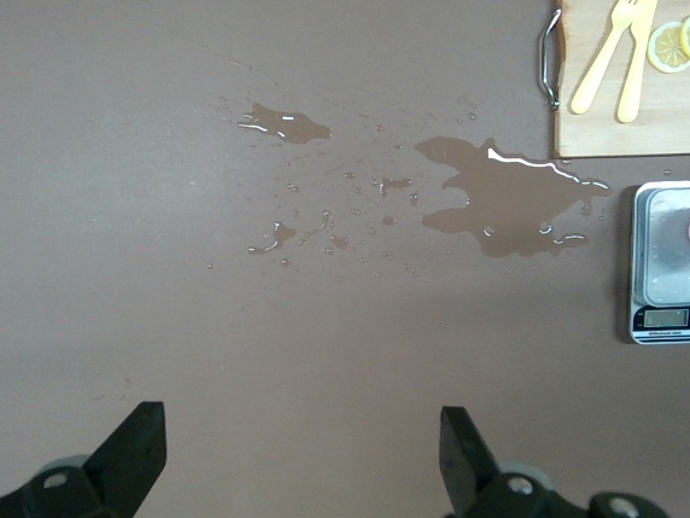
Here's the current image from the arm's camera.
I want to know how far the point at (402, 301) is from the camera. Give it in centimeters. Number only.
60.5
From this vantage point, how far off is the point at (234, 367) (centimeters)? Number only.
61.1
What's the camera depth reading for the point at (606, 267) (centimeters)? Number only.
60.6
